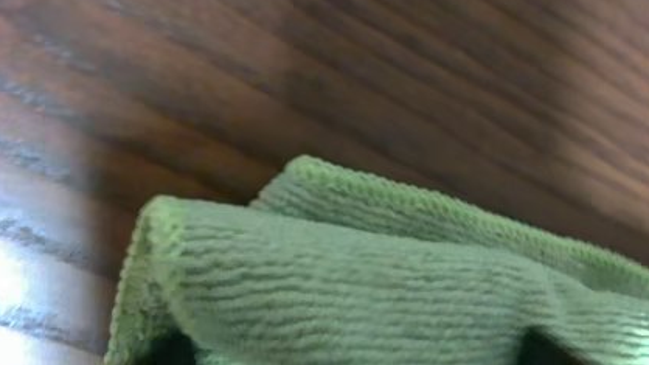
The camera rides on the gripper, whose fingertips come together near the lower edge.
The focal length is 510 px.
[request] Sideways distance, fingertips to the cloth at <354, 294>? I need it in mm. Use a full sentence.
[reply] The lateral move that lines the hand up with the cloth at <354, 294> is 2 millimeters right.
